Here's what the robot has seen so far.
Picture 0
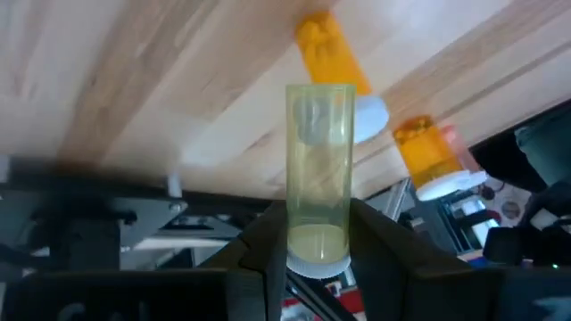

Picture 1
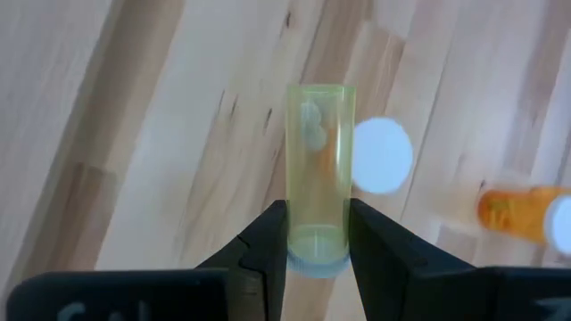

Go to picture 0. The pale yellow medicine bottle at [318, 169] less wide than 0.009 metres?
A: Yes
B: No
B
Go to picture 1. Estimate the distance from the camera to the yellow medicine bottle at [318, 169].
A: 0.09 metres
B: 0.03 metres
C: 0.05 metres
A
